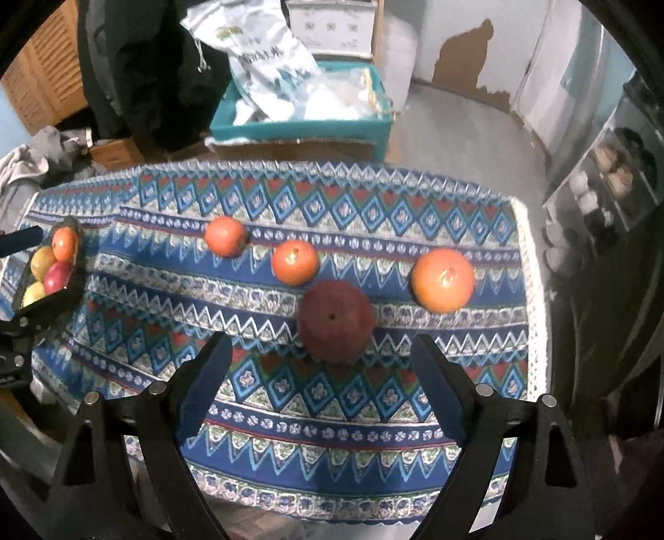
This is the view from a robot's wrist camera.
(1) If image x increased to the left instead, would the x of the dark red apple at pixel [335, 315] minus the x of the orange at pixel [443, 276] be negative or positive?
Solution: Positive.
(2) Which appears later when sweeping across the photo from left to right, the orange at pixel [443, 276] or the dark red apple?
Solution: The orange.
